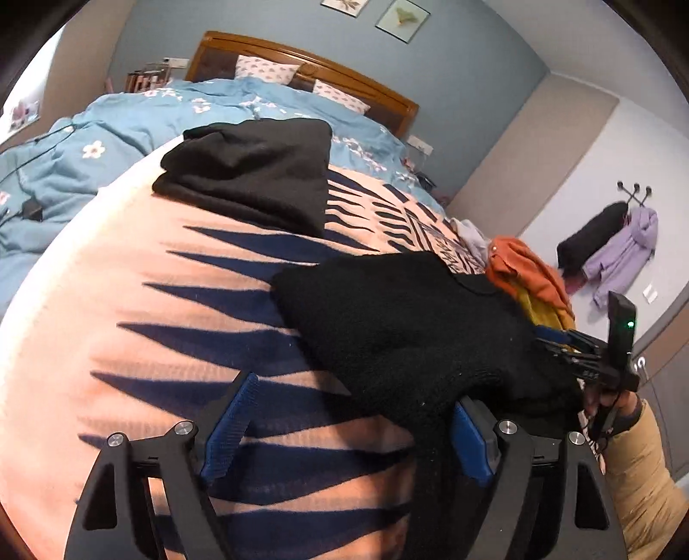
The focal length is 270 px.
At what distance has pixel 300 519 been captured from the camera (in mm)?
99

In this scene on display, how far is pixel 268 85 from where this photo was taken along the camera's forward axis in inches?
41.84

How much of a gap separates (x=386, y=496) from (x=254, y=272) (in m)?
0.180

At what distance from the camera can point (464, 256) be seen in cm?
45.6

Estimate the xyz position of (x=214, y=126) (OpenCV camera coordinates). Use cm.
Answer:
(-15.7, -20.8, 23.9)

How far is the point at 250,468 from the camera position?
0.107 meters

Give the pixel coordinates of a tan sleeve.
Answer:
(641, 465)

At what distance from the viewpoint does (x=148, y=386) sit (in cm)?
10.6

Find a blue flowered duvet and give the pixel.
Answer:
(128, 125)

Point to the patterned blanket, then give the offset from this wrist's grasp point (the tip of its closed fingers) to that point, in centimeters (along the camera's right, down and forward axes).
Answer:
[128,267], offset (-15.2, -5.8, 0.9)

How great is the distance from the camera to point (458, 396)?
92 millimetres

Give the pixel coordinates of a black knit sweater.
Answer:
[409, 318]

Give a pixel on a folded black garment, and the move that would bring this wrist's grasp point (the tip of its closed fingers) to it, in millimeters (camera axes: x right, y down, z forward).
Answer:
(258, 172), offset (-96, -177, 128)

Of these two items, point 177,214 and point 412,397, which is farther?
point 177,214

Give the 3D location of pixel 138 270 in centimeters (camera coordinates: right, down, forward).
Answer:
(-14.5, -2.2, 14.3)

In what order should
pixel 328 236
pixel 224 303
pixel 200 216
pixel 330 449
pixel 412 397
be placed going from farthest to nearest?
1. pixel 328 236
2. pixel 200 216
3. pixel 224 303
4. pixel 330 449
5. pixel 412 397

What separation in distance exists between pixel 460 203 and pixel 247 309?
8.231ft

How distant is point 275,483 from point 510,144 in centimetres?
261.1

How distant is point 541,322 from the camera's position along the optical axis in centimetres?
44.1

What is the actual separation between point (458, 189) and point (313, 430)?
262.0 centimetres

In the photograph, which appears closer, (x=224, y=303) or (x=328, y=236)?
(x=224, y=303)

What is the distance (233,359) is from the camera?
5.62 inches
